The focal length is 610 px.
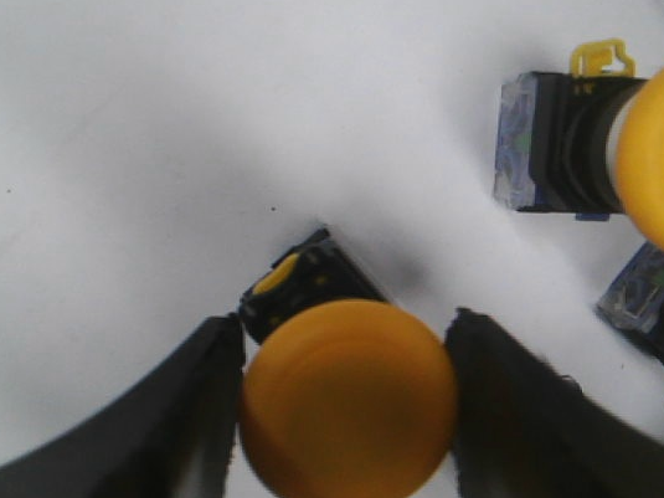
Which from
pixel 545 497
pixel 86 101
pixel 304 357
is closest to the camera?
pixel 545 497

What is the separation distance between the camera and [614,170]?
109 millimetres

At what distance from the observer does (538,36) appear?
170 mm

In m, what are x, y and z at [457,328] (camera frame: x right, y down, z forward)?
(0.025, 0.016, 0.122)

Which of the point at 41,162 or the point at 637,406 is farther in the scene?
the point at 637,406

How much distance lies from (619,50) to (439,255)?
0.072m

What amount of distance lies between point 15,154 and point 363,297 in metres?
0.100

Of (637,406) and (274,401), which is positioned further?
(637,406)

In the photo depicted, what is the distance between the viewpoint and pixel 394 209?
17.6 centimetres

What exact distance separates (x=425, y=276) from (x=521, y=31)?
0.075m

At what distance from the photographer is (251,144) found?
0.168 metres

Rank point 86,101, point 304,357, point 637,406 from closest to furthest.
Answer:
point 304,357 < point 86,101 < point 637,406

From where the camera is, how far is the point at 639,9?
171mm

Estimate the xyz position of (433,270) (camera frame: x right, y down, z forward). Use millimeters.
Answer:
(30, 6, 180)

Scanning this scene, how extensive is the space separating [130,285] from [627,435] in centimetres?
13.3

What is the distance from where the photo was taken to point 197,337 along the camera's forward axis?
0.373 feet

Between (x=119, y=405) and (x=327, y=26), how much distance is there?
4.58 inches

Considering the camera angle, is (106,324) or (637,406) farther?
(637,406)

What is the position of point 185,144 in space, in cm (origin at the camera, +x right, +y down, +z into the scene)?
(-4.0, -2.9, 16.7)

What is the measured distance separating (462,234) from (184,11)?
9.9 centimetres

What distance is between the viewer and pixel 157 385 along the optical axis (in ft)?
0.305

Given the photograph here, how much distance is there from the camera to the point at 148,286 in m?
0.173

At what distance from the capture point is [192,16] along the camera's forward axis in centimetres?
16.1
